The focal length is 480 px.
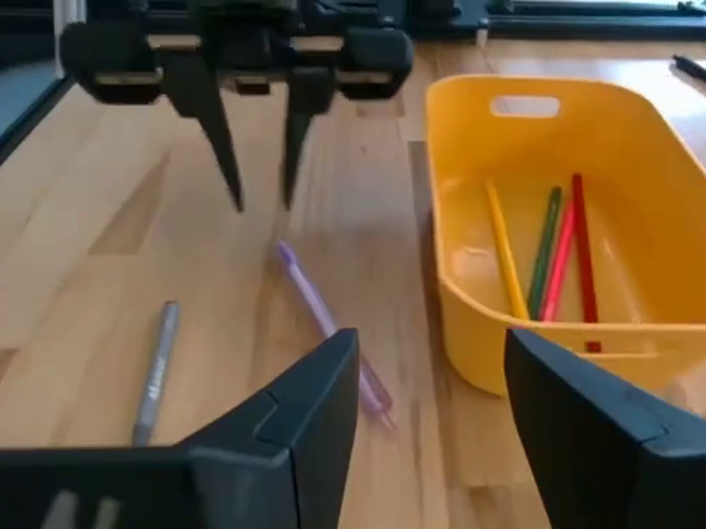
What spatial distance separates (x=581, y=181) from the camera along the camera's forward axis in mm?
333

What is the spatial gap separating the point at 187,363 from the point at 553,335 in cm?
18.3

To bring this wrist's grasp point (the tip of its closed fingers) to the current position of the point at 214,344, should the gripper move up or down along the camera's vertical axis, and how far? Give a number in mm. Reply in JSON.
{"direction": "down", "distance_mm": 25}

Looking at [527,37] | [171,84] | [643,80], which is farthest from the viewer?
[527,37]

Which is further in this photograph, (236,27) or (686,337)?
(236,27)

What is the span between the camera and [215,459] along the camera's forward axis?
4.0 centimetres

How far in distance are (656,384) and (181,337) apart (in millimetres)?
242

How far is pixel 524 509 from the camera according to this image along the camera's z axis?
0.650 feet

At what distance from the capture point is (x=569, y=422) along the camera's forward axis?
7.3 centimetres

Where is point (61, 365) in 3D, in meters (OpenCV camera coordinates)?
(-0.151, 0.052, 0.259)

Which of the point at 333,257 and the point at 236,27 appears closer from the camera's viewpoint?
the point at 236,27

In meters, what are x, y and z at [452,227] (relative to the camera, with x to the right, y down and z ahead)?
(0.068, -0.025, 0.320)

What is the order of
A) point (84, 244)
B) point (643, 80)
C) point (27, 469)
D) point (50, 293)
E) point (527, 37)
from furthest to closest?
point (527, 37) > point (643, 80) > point (84, 244) > point (50, 293) > point (27, 469)

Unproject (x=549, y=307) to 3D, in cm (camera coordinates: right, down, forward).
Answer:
(11.3, 2.5, 26.4)

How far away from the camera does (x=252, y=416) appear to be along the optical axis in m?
0.066

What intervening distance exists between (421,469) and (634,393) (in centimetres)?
16.0

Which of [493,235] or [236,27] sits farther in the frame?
[493,235]

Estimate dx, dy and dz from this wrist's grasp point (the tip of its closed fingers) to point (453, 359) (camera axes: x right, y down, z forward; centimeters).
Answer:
(3.2, 2.9, 13.0)

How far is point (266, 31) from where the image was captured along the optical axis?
0.253m

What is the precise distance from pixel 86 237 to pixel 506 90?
11.56 inches

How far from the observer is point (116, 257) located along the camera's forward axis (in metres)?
0.313

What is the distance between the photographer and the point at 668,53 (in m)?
0.512

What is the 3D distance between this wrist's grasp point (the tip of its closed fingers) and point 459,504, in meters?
0.129

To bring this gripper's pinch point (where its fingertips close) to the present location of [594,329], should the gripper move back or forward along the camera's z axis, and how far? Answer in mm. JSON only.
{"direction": "forward", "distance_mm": 66}

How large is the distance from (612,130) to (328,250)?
0.208 metres

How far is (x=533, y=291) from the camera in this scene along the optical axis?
27.5 cm

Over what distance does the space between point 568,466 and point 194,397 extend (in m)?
0.206
